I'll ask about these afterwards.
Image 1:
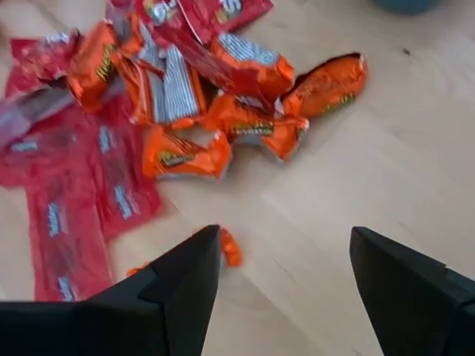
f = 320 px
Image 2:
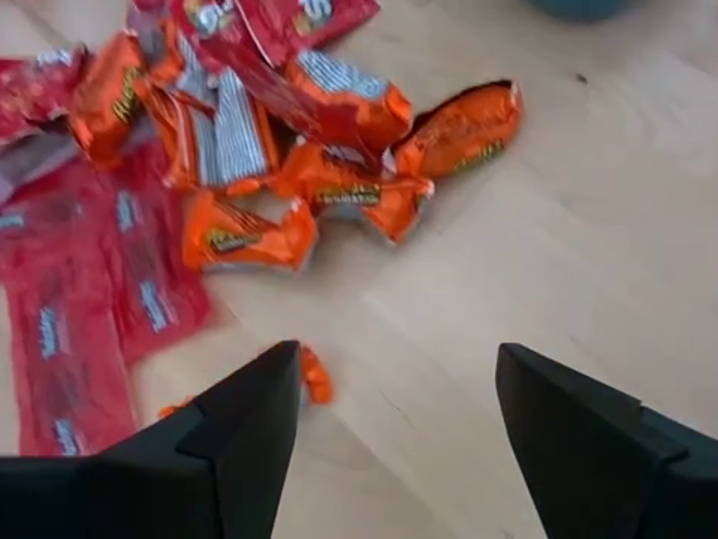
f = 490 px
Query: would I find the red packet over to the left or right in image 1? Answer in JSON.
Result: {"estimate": "left"}
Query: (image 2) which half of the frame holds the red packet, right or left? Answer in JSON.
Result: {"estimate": "left"}
